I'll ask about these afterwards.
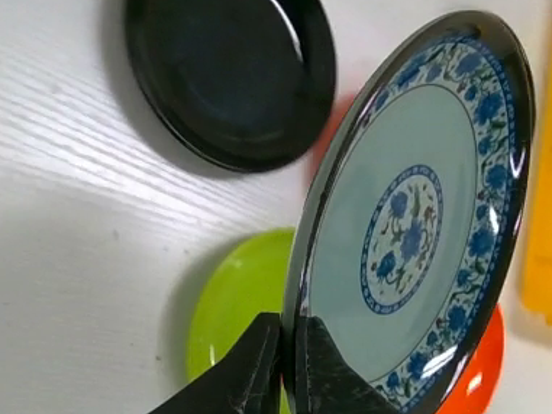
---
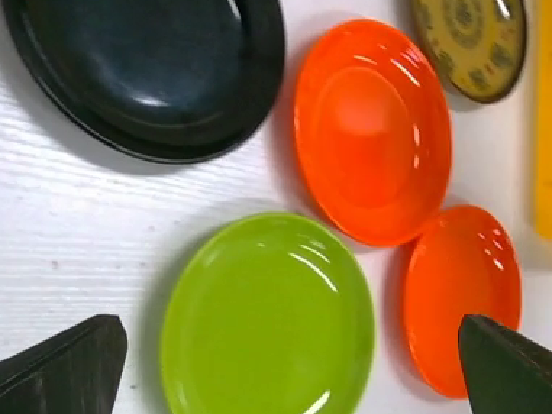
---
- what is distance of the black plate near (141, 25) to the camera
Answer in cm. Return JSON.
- {"value_cm": 30.3}
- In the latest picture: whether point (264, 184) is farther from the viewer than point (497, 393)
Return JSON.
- {"value": true}
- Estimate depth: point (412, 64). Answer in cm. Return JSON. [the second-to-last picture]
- {"value_cm": 15.2}
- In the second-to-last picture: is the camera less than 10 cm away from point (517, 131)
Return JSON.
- {"value": false}
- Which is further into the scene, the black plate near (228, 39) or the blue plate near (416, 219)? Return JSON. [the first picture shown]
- {"value": "black plate"}
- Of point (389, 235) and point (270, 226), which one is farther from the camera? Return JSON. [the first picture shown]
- {"value": "point (270, 226)"}
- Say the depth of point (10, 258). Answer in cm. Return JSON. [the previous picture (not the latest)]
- {"value_cm": 27.6}
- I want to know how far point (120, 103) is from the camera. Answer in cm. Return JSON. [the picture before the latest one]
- {"value_cm": 31.7}
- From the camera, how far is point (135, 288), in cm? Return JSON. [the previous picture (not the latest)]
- {"value_cm": 31.3}
